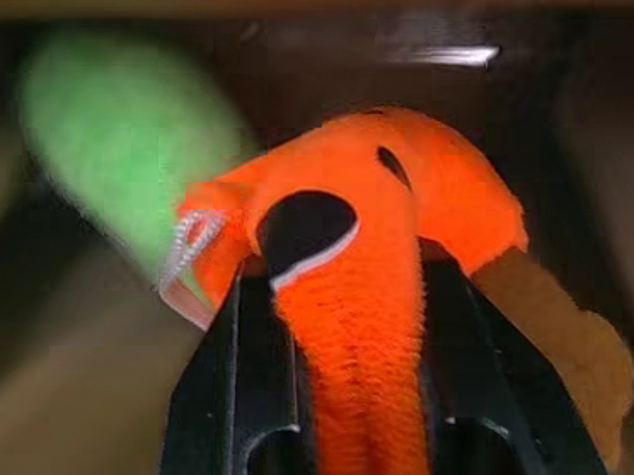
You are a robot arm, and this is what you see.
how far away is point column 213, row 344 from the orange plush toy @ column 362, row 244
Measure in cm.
1.9 cm or so.
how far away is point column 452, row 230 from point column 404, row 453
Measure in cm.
4.4 cm or so.
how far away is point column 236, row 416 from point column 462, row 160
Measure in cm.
6.1 cm or so.
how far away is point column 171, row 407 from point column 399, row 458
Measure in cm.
2.3 cm or so.
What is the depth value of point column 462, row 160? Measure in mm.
Roughly 108 mm.
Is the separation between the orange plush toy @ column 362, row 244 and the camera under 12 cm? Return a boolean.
True
